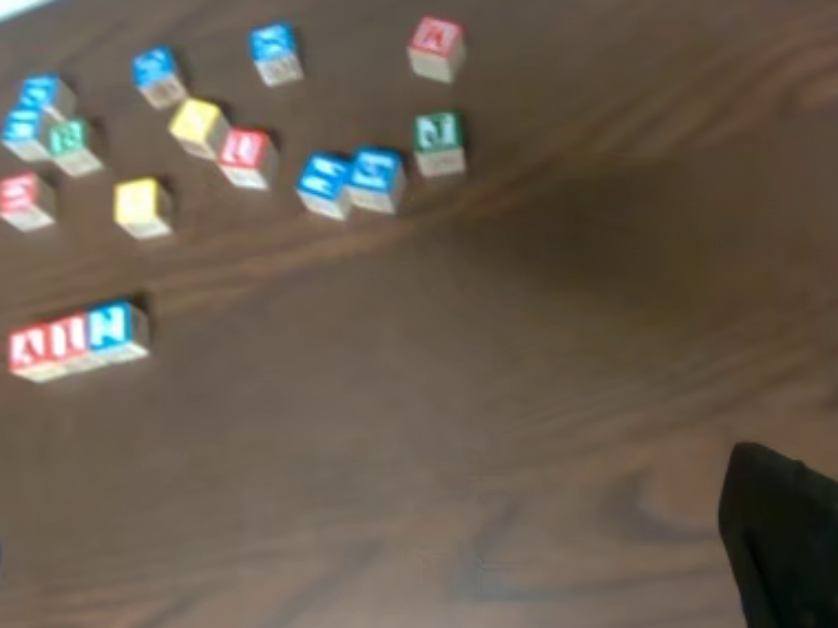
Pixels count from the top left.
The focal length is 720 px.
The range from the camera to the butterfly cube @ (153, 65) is 55.8 centimeters.
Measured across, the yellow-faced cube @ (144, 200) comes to 3.9 centimeters.
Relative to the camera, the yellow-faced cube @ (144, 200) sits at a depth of 51.1 centimeters.
